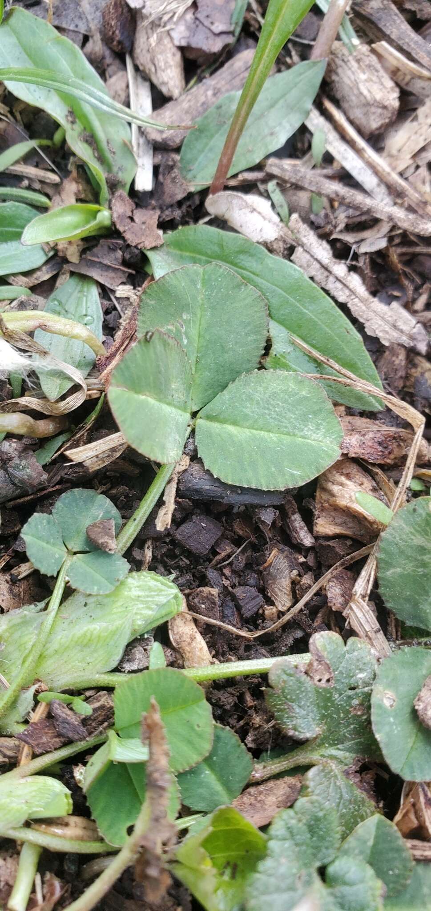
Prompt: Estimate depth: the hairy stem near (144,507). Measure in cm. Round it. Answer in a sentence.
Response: Seen from the camera, the hairy stem near (144,507) lies at a depth of 13 cm.

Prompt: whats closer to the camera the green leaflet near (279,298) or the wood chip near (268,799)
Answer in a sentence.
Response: Between the green leaflet near (279,298) and the wood chip near (268,799), the one that comes first in depth is the wood chip.

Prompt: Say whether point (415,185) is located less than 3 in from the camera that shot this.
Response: no

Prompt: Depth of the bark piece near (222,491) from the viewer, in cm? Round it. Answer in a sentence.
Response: The distance between the lens and the bark piece near (222,491) is 13 cm.

